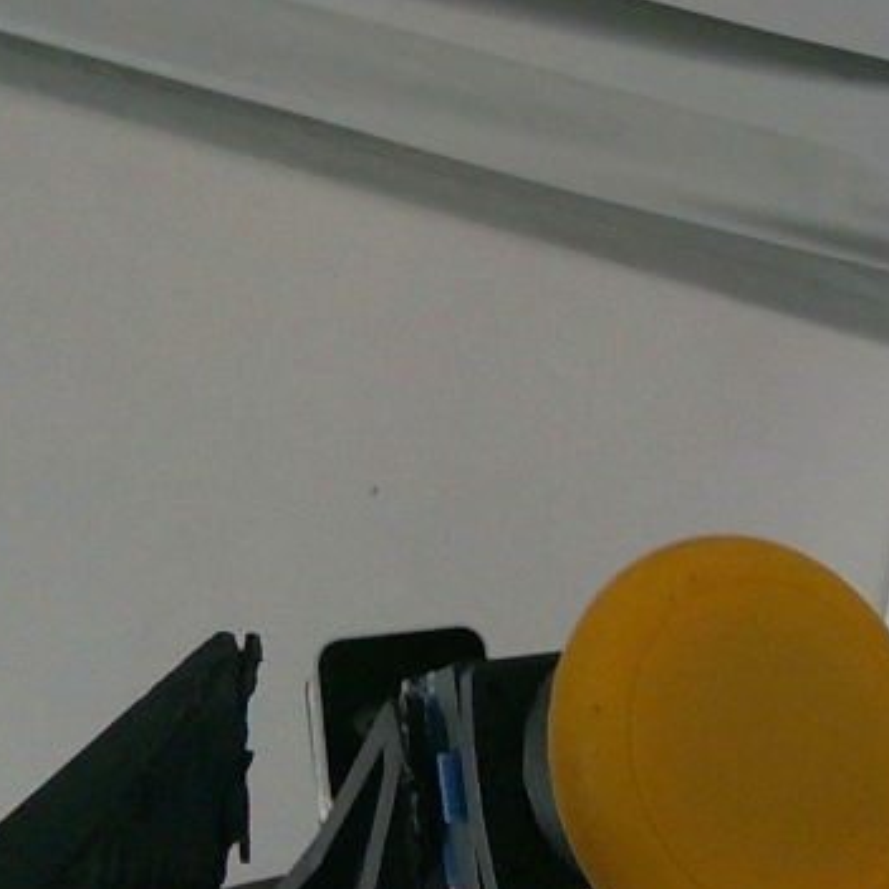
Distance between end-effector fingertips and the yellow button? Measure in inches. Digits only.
0.9

